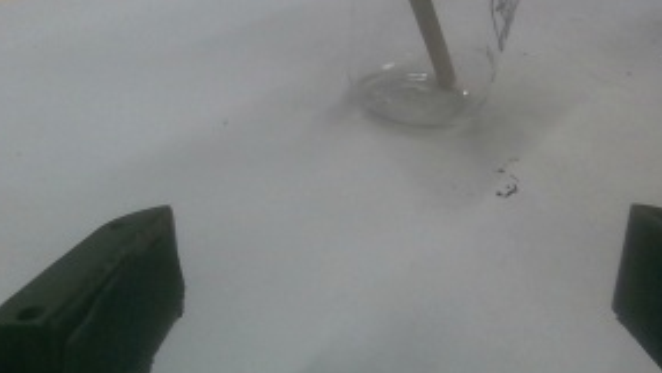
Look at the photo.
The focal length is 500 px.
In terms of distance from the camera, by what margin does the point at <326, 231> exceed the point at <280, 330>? Roughly 3.2 cm farther from the camera.
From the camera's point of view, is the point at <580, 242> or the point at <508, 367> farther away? That's the point at <580, 242>.
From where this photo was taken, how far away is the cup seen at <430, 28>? The camera is 19.5 cm from the cup seen at <430, 28>.
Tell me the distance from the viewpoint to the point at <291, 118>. 24.1 cm from the camera.
